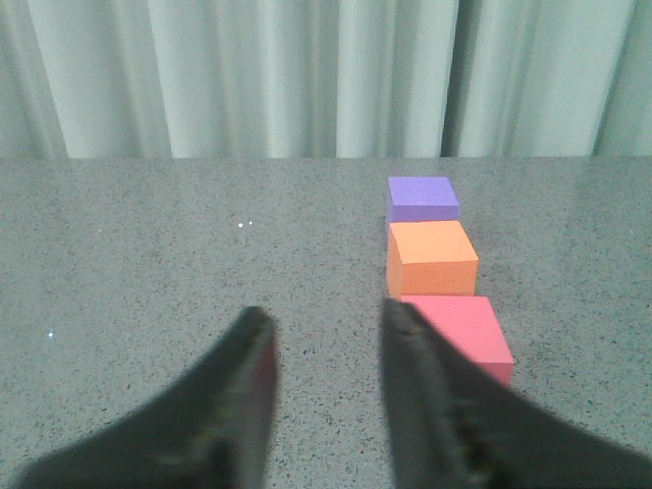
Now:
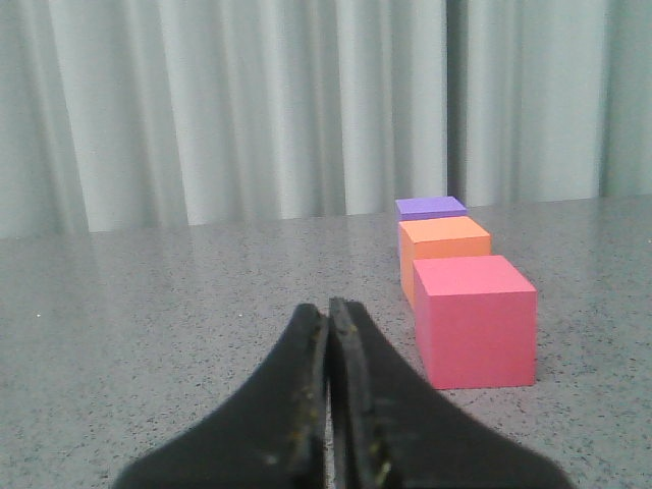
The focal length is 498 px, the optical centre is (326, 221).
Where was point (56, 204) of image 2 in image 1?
[30, 123]
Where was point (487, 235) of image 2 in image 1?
[475, 259]
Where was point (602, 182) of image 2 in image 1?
[599, 139]
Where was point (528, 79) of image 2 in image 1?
[544, 25]
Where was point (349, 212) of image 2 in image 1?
[339, 153]
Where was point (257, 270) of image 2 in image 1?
[244, 239]
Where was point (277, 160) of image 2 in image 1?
[267, 96]
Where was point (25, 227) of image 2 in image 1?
[0, 148]
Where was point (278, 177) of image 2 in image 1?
[267, 114]
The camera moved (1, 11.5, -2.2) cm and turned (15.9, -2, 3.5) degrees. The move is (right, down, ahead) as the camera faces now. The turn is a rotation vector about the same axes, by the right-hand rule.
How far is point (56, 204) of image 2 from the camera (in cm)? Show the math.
Match in image 1: (30, 123)
Lens distortion: small
Corrected for the turn = (30, 123) rotated by (-15.9, 2, -3.5) degrees = (55, 280)
Disparity in y = 280 − 204 = 76 px
Pixels from centre = 280 − 221 = 59 px
Depth = (focal length × move down − pixels from centre × move ahead) ÷ disparity = (498 × 11.5 − 59 × (-2.2)) ÷ 76 = (5727 − (-129.8)) ÷ 76 = 5856.8 ÷ 76 = 77.1 cm
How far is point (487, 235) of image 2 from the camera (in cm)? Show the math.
Match in image 1: (475, 259)
Lens distortion: small
Corrected for the turn = (475, 259) rotated by (-15.9, 2, -3.5) degrees = (511, 395)
Disparity in y = 395 − 235 = 160 px
Pixels from centre = 395 − 221 = 174 px
Depth = (focal length × move down − pixels from centre × move ahead) ÷ disparity = (498 × 11.5 − 174 × (-2.2)) ÷ 160 = (5727 − (-382.8)) ÷ 160 = 6109.8 ÷ 160 = 38.2 cm
